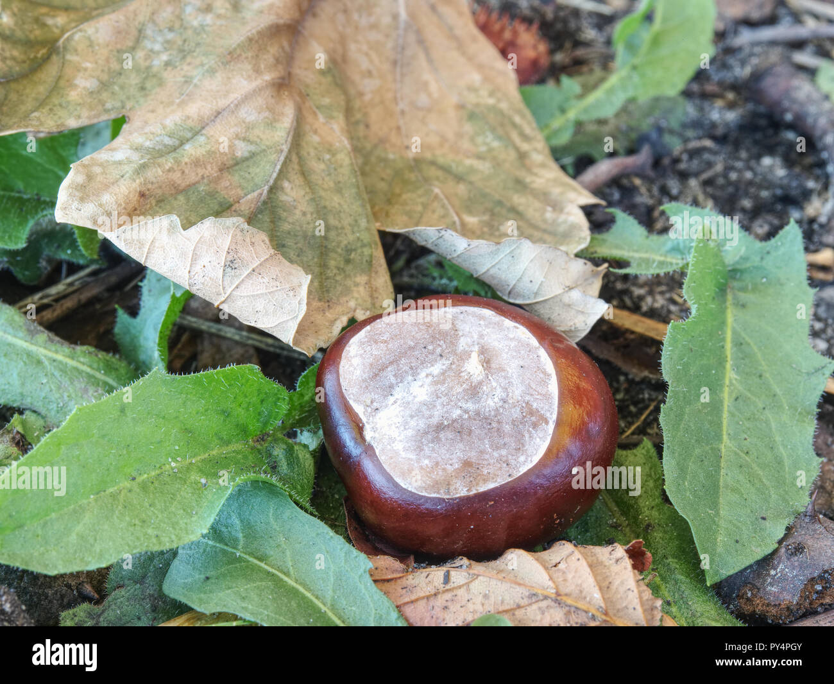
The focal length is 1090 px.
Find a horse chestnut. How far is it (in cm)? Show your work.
Position in the image: (464, 425)
Endpoints: (317, 383), (609, 461)
Span in the image = sqrt((609 - 317)**2 + (461 - 383)**2) = 302 px
Physical span ~ 3.5 cm
Depth = focal length * physical span / span in the image = 1090 * 3.5 / 302 = 12.6 cm
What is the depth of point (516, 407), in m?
0.123
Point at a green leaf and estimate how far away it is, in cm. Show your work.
Position in the image: (276, 567)
Endpoints: (181, 547), (405, 622)
Span in the image = sqrt((405 - 181)**2 + (622 - 547)**2) = 236 px
Physical span ~ 2.6 cm
Depth = focal length * physical span / span in the image = 1090 * 2.6 / 236 = 12.0 cm
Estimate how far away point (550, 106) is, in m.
0.178
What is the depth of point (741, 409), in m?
0.137
